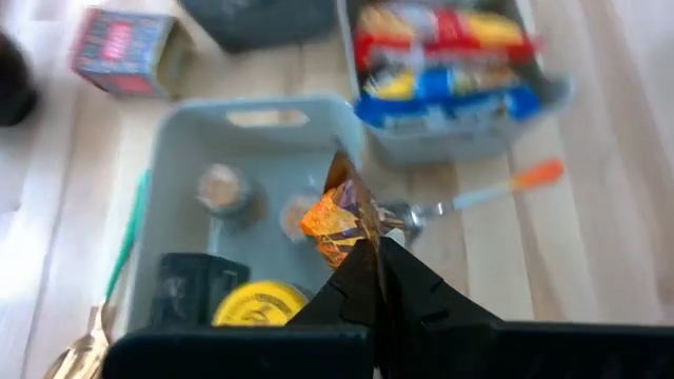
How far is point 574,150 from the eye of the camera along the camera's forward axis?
28.2cm

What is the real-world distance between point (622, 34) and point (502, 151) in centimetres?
17.4

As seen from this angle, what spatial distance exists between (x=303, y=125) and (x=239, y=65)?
13.1 centimetres

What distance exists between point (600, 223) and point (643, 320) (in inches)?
2.85

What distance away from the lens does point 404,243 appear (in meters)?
0.263

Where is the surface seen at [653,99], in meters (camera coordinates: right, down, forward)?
(0.268, -0.080, 0.289)

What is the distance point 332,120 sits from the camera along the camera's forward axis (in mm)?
248

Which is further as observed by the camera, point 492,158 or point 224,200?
point 492,158

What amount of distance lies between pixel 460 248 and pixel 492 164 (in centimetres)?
7.7

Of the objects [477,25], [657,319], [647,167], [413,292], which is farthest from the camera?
[647,167]

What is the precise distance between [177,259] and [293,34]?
22.7 centimetres

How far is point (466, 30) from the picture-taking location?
213 mm

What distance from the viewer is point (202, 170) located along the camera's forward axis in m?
0.281

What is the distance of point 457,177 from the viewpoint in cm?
28.3

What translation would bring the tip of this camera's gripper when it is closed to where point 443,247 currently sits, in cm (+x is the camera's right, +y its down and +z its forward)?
(7.2, 2.4, 15.9)

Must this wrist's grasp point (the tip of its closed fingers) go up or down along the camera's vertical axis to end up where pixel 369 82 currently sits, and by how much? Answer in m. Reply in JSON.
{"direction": "up", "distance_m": 0.090}

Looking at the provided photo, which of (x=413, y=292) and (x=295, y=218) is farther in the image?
(x=295, y=218)

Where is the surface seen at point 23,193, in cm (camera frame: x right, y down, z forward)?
(-29.4, 0.0, 31.3)

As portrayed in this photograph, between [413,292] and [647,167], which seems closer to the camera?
[413,292]

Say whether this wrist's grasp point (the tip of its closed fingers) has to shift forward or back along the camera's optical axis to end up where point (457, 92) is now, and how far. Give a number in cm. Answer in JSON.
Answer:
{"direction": "forward", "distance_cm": 9.0}

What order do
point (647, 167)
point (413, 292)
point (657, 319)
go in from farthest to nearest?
point (647, 167), point (657, 319), point (413, 292)

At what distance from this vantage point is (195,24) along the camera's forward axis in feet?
1.158

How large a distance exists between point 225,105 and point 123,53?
0.470 ft

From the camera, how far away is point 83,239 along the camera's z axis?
296mm

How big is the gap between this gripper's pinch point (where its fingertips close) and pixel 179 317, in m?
0.139

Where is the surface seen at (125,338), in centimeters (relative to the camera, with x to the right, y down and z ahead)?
(-2.3, 1.6, 3.6)

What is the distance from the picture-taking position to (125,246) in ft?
0.944
